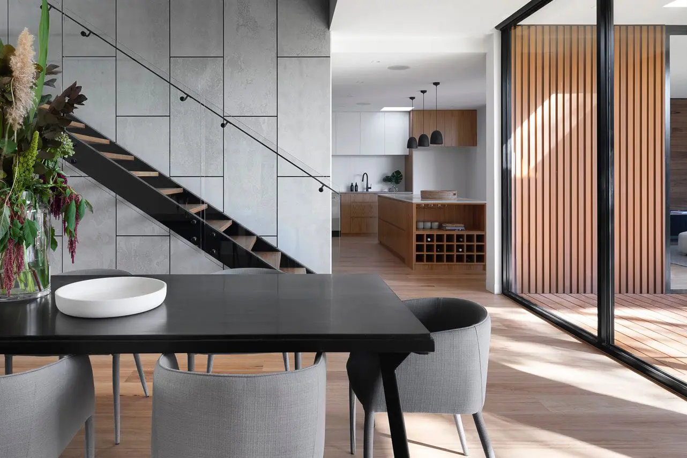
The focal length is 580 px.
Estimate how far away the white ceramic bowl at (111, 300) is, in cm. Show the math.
Edge pixels: (54, 301), (166, 293)
True size ≈ 37.2 cm
Apparent size = √((166 − 54)² + (301 − 293)²) = 112 px
Depth = focal length × true size ÷ apparent size = 580 × 37.2 ÷ 112 = 192.6 cm
